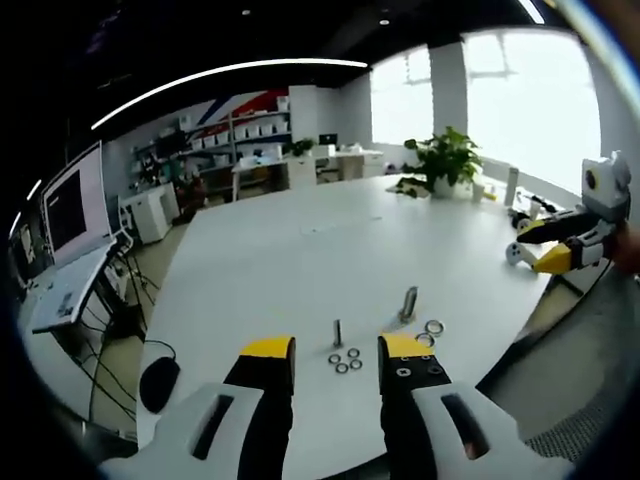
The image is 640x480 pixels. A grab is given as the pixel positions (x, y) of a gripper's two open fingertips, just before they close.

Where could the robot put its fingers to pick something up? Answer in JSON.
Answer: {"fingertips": [[395, 302], [422, 305]]}

